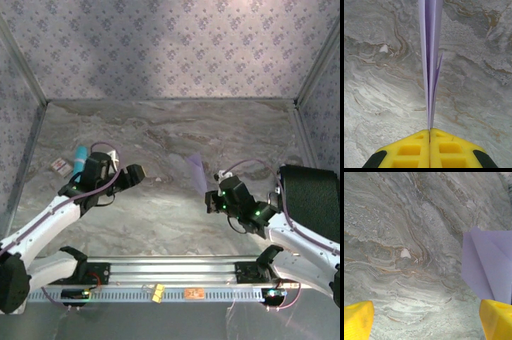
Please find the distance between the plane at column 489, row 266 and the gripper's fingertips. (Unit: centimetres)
about 19.8 cm
